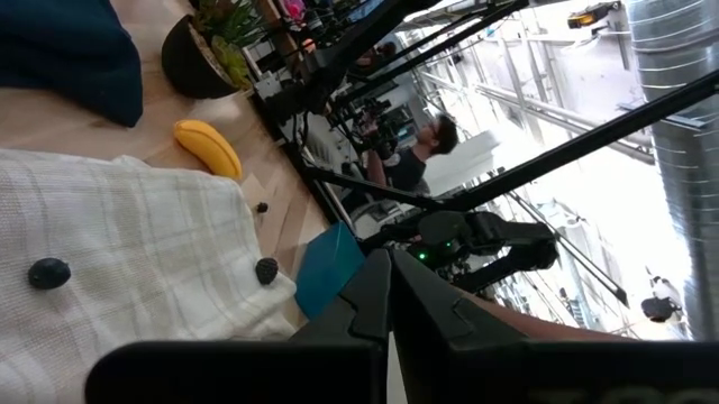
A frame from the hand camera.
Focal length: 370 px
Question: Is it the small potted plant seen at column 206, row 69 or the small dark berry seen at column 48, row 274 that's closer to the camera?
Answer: The small dark berry.

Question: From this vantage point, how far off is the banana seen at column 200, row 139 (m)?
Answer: Roughly 0.400 metres.

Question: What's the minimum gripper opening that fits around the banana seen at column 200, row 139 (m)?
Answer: Roughly 0.035 metres.

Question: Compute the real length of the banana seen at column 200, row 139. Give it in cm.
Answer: Roughly 8.7 centimetres.

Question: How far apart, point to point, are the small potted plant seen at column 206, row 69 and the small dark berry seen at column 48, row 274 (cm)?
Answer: Roughly 33.1 centimetres.

